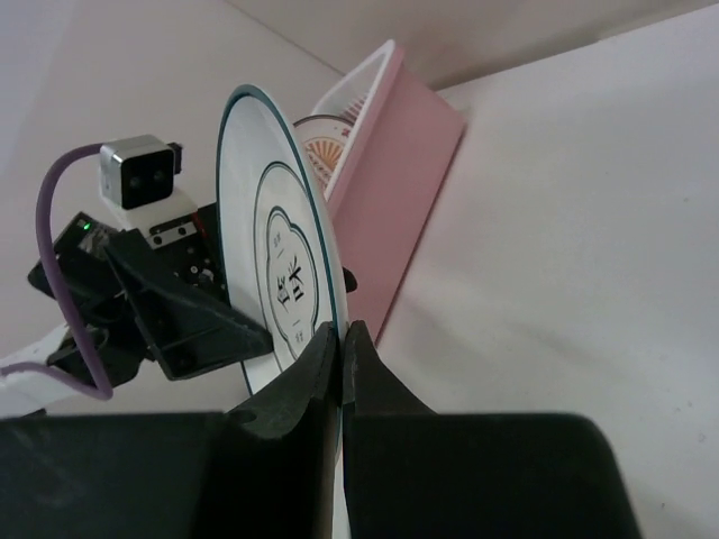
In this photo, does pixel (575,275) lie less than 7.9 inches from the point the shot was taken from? no
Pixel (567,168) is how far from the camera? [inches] 16.1 inches
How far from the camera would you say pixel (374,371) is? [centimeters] 9.8 centimeters
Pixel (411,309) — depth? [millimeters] 539 millimeters
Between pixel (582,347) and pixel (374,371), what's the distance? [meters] 0.280 meters
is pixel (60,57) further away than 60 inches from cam no
